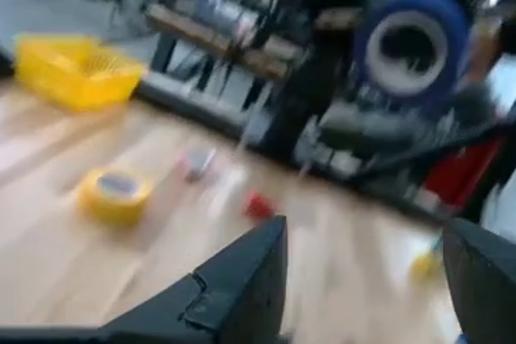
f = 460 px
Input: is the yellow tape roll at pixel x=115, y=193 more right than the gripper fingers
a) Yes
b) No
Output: b)
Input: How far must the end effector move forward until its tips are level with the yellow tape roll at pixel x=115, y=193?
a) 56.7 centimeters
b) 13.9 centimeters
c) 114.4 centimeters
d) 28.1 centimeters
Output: d)
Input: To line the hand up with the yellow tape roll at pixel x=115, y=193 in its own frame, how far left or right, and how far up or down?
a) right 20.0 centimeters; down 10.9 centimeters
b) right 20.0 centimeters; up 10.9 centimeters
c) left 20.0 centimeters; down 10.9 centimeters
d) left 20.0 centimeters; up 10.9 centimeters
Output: c)
